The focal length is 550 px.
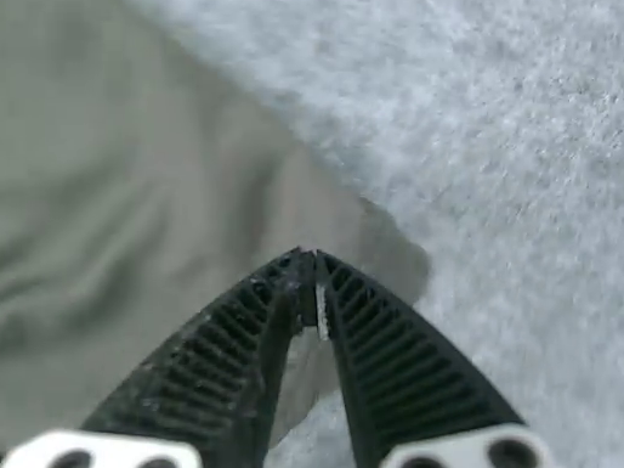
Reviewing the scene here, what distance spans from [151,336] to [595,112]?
0.171 metres

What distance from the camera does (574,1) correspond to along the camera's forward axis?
0.580ft

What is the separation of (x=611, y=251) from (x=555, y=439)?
0.253ft

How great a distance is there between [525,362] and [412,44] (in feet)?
0.409

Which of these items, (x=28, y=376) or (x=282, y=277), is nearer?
(x=282, y=277)

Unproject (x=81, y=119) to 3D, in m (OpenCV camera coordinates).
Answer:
(-0.070, -0.035, 0.169)

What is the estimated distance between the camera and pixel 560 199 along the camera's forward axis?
195 mm

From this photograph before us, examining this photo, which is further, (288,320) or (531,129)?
(531,129)

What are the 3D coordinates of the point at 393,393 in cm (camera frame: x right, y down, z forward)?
(1.3, 2.6, 9.1)

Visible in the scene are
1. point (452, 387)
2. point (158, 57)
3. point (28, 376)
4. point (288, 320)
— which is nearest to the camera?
point (452, 387)

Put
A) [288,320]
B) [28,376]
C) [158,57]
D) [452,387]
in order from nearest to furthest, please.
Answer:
[452,387]
[288,320]
[158,57]
[28,376]

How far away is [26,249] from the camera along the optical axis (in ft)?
0.584

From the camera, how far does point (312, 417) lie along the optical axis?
204mm

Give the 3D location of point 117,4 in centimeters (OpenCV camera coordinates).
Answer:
(-5.7, -6.8, 16.2)

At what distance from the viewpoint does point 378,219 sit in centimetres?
18.7

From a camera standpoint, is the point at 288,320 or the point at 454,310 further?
the point at 454,310

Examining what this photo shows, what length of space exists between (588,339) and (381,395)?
152mm

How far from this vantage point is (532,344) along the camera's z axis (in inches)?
8.17

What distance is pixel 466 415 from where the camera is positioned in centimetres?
8.6

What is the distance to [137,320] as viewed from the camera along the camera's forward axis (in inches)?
7.38

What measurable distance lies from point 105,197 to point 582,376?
0.186 metres

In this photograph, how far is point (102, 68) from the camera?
0.545 feet

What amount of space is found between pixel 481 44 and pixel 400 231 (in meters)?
0.067
